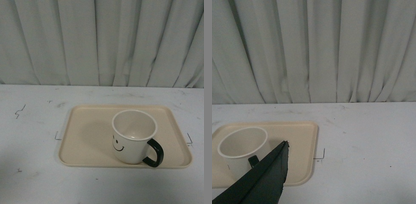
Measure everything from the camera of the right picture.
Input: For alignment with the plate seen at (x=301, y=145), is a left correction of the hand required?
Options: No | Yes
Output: Yes
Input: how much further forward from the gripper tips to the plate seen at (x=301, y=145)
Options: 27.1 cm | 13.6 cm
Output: 27.1 cm
